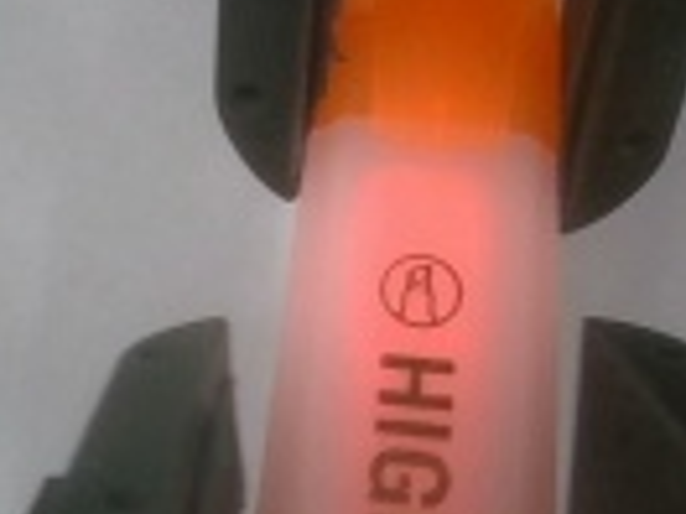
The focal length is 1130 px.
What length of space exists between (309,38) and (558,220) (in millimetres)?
29

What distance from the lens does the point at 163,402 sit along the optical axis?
87 mm

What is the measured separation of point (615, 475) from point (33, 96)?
4.61 inches

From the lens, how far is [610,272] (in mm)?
167

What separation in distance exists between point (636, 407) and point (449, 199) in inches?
1.02

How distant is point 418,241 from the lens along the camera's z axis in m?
0.101

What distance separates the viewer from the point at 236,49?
0.335ft

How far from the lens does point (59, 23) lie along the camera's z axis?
0.180 m

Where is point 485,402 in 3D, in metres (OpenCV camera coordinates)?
(0.012, 0.012, 0.095)

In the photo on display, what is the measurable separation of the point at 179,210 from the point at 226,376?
76mm

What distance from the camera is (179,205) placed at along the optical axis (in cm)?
16.9

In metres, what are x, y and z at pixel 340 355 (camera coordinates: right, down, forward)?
(0.000, 0.009, 0.096)

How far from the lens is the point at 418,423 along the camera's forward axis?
0.092 m

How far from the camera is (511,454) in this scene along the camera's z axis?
0.295 feet

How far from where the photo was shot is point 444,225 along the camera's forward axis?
0.333ft

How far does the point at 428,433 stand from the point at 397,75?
0.035 m

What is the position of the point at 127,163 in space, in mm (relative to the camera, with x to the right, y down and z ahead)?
(-33, -14, 171)
